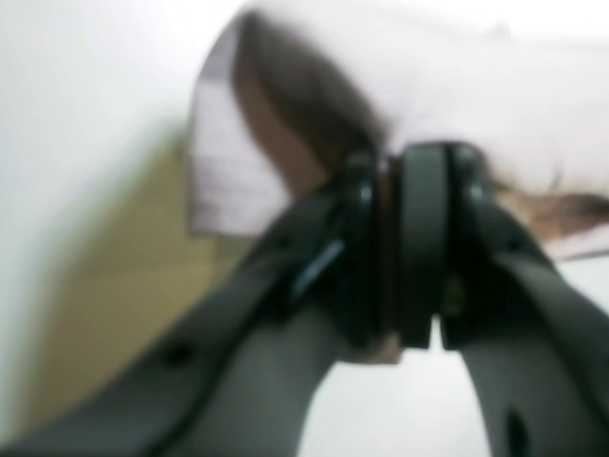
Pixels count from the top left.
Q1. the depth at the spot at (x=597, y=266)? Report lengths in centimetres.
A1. 30.8 centimetres

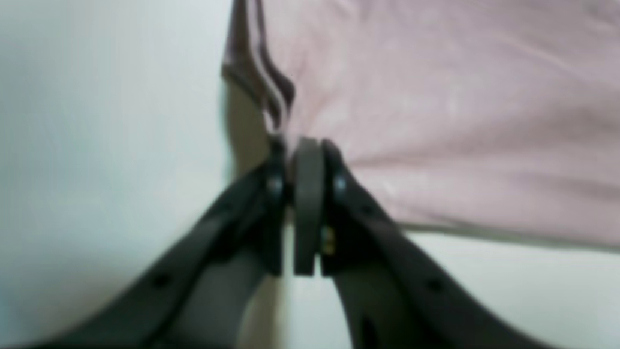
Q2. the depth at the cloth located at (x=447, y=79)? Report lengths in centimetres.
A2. 14.6 centimetres

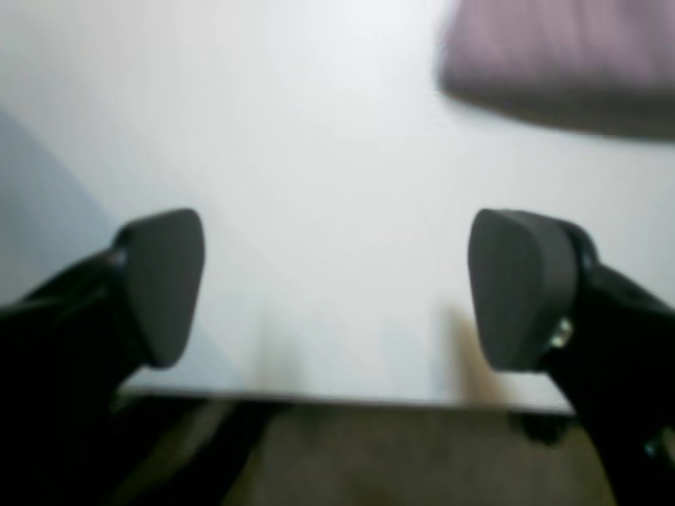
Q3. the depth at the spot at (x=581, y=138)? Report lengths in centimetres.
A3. 17.7 centimetres

